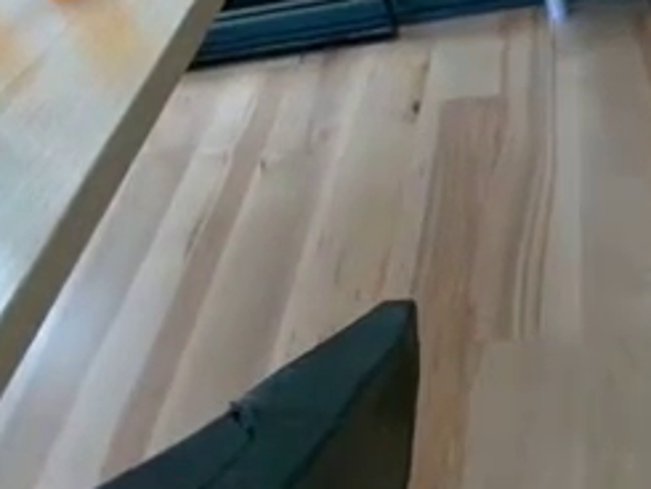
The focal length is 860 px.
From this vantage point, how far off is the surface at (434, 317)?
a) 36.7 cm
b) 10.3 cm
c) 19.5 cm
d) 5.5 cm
a
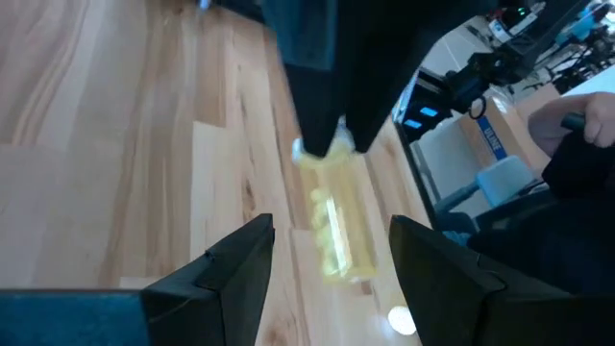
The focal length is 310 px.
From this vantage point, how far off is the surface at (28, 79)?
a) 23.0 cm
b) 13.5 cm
a
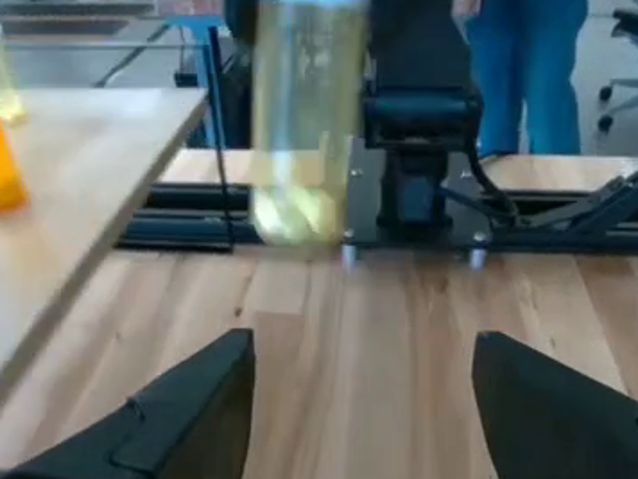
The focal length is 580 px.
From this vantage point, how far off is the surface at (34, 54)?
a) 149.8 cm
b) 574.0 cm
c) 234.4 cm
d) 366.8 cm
d
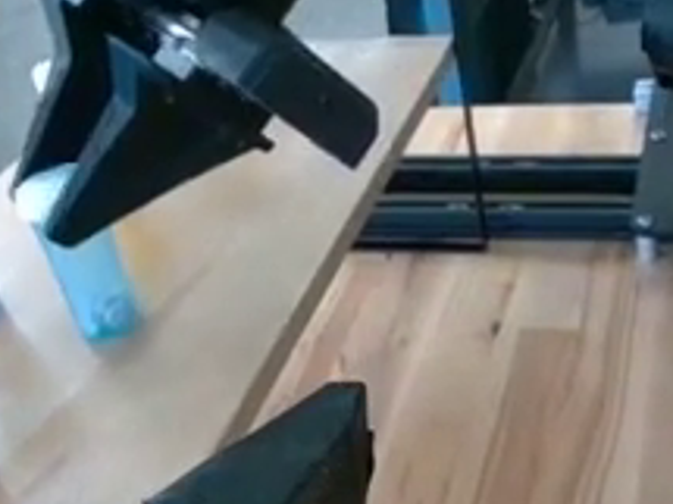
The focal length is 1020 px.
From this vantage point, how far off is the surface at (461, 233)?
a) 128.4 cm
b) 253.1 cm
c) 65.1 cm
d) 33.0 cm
c
